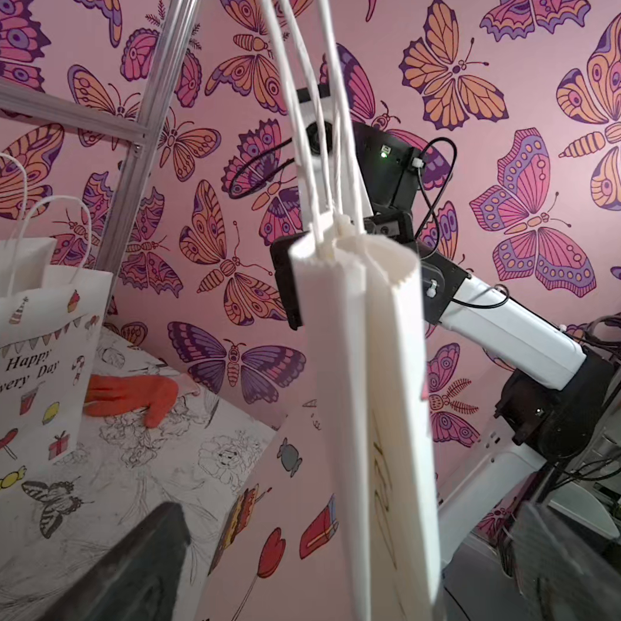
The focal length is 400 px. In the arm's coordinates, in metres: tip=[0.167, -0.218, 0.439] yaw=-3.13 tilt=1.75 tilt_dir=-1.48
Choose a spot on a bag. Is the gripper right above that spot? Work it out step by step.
Bag: at (396, 415)
Going straight down, the gripper lands: below the picture
Offset right in the picture: about -0.010 m
Offset up in the picture: about -0.022 m, after correcting for the viewing angle (in raw pixels, the point is above the landing spot)
Picture right, in the arm's axes = (cos(yaw), sin(yaw)) = (cos(-3.13), sin(-3.13)) = (-1.000, -0.012)
Picture up, in the arm's axes = (-sin(yaw), cos(yaw)) = (0.012, -1.000)
Move = offset right * picture right + offset up * picture up = -0.010 * (-1.000, -0.012) + (-0.022) * (0.012, -1.000) = (0.010, 0.022) m
Goal = tip + move = (0.167, -0.218) + (0.010, 0.022) = (0.177, -0.196) m
Distance to move = sqrt(0.010^2 + 0.022^2) = 0.024 m
Lined up (within 0.02 m)? 0.024 >= 0.02, so no
